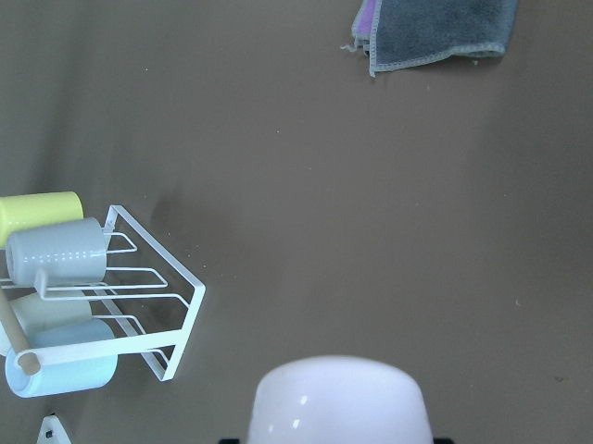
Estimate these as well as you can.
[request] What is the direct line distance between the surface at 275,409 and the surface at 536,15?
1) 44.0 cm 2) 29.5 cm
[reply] 2) 29.5 cm
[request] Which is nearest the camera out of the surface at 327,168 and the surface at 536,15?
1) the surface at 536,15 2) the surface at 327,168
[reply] 1) the surface at 536,15
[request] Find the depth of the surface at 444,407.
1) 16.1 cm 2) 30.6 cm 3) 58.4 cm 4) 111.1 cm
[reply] 2) 30.6 cm
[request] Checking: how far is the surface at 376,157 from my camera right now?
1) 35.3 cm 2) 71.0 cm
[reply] 1) 35.3 cm
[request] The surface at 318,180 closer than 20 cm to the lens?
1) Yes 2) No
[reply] 2) No
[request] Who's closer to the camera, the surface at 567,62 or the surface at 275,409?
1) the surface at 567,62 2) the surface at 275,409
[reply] 2) the surface at 275,409
